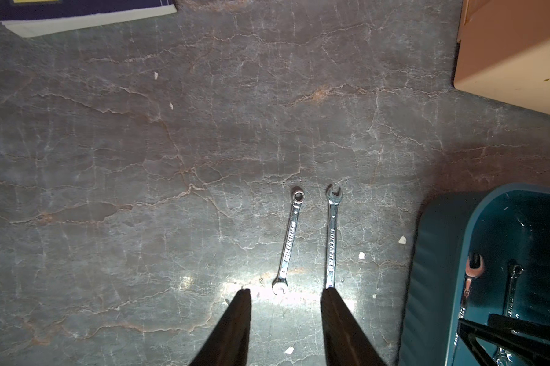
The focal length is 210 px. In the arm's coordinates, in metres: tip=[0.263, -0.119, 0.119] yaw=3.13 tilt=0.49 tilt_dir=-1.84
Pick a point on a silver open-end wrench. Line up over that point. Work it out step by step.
Silver open-end wrench: at (279, 284)
Going straight down, the gripper lands at: (272, 235)
Error right in the picture ~ 0.008 m
Error up in the picture ~ -0.045 m
Picture right, in the arm's axes = (cos(yaw), sin(yaw)) = (cos(3.13), sin(3.13)) = (-1.000, 0.012)
Picture up, in the arm's axes = (-sin(yaw), cos(yaw)) = (-0.012, -1.000)
Move = error right * picture right + error up * picture up = 0.008 * (-1.000, 0.012) + (-0.045) * (-0.012, -1.000) = (-0.007, 0.045) m
New position = tip + move = (0.263, -0.119) + (-0.007, 0.045) = (0.256, -0.074) m
Length of the move = sqrt((-0.007)**2 + 0.045**2) = 0.046 m
Lined up before the move (within 0.02 m)? 0.046 >= 0.02, so no
